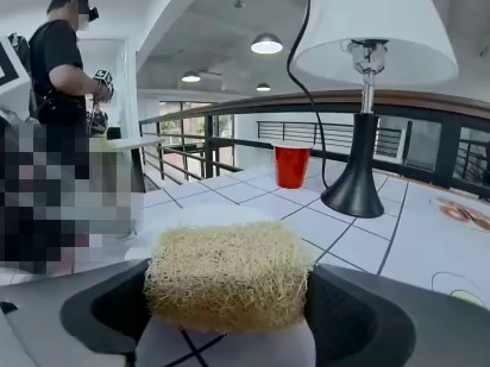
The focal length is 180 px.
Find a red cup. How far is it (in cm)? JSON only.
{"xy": [291, 157], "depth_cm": 28.4}
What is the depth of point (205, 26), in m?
3.401
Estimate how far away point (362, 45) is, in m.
0.158
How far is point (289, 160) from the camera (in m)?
0.288
